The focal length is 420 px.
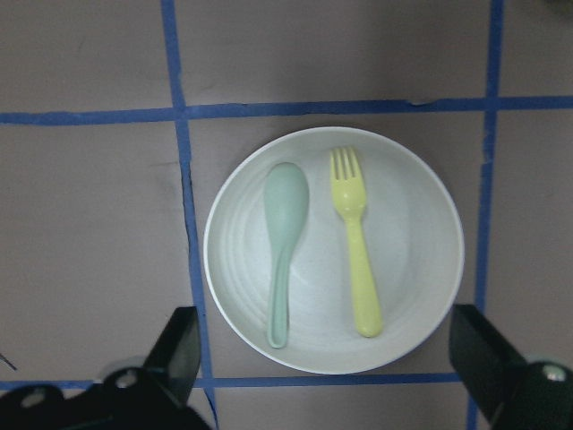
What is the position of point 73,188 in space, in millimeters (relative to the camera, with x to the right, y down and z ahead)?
(-175, -20, 332)

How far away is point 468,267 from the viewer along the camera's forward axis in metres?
0.352

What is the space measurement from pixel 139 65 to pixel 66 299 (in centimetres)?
20.5

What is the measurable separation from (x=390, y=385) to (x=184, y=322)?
0.307 m

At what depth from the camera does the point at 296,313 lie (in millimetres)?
360

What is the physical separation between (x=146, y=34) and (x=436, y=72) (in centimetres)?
21.4

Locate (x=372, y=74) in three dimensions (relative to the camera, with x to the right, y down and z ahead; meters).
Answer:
(0.058, -0.103, 0.311)

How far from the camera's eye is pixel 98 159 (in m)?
0.326

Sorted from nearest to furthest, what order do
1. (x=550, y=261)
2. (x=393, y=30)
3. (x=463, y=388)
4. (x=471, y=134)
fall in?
(x=393, y=30)
(x=471, y=134)
(x=550, y=261)
(x=463, y=388)

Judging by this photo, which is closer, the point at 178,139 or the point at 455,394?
the point at 178,139

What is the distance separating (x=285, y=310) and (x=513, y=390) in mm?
260

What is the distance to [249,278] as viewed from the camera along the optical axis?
35.0 cm

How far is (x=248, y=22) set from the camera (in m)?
0.301

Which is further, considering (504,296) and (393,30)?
(504,296)

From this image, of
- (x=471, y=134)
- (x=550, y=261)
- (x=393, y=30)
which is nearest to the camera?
(x=393, y=30)

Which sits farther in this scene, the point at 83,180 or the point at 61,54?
the point at 83,180

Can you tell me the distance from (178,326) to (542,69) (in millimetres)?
319

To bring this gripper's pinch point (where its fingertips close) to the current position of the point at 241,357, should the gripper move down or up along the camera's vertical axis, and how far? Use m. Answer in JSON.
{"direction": "down", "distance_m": 0.091}

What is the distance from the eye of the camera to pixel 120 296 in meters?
0.357

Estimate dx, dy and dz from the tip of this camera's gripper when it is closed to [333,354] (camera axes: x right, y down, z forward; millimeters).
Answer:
(23, 86, 210)

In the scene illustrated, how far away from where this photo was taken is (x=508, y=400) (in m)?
0.082

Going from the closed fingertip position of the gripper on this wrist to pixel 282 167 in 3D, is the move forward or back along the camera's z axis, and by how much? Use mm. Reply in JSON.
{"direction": "forward", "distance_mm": 166}

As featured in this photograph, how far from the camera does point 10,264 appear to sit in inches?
13.71

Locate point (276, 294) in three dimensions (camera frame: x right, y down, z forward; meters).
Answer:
(-0.015, 0.067, 0.349)

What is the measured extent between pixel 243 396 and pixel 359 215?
20.1 centimetres

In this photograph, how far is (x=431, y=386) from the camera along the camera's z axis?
382 millimetres

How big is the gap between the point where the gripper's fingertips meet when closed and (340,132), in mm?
182
